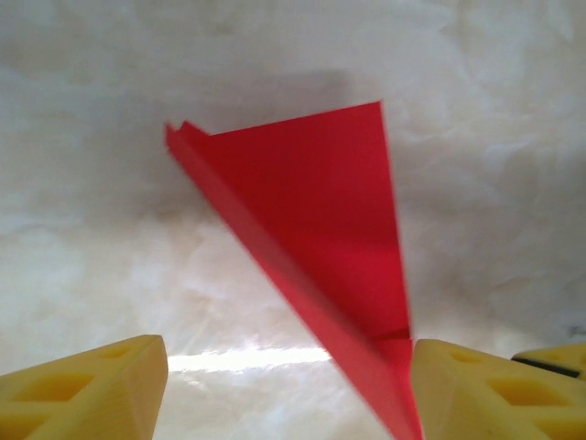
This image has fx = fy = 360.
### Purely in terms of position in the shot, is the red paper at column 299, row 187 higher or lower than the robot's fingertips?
higher

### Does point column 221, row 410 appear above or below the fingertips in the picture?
below

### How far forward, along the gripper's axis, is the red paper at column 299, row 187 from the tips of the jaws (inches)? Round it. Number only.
3

